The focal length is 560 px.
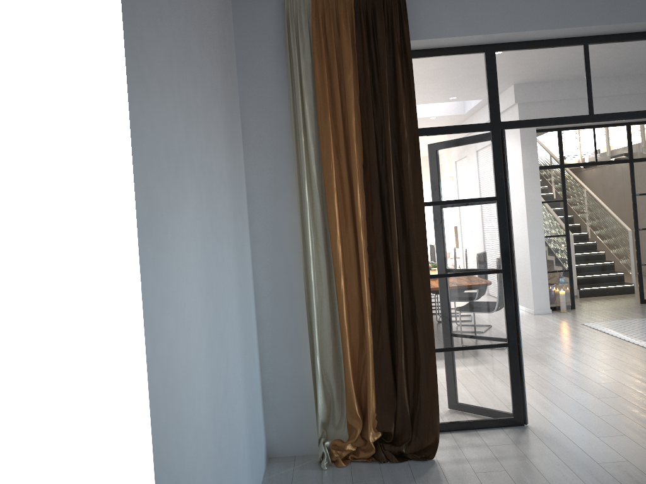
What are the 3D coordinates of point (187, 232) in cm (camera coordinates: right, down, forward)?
(-50, 2, 204)

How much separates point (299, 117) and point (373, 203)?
739mm

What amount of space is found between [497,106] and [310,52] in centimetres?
137

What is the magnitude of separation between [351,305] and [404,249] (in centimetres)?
50

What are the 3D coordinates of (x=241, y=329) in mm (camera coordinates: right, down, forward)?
(-449, 565, 3076)

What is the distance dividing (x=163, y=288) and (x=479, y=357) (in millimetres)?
2851

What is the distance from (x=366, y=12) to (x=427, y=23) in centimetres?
42

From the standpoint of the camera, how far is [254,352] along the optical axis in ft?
11.5

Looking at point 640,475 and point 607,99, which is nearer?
point 640,475

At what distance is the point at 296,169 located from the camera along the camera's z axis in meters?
3.68

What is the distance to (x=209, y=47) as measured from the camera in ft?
9.18

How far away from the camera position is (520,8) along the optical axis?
3725mm

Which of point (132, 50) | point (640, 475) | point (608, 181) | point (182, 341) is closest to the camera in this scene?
point (132, 50)

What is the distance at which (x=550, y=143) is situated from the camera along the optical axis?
8.31 meters

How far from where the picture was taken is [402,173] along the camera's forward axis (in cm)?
360

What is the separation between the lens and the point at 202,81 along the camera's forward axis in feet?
8.33

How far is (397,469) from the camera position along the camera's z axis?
3.41 m

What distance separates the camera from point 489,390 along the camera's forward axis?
155 inches

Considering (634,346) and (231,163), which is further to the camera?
(634,346)

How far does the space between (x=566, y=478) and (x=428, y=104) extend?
8.17 ft

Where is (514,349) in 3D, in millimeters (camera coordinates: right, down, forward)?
(1347, 860, 3934)

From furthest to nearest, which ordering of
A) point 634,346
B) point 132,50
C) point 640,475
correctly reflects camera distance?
point 634,346
point 640,475
point 132,50

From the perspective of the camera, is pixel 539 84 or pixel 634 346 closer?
pixel 539 84
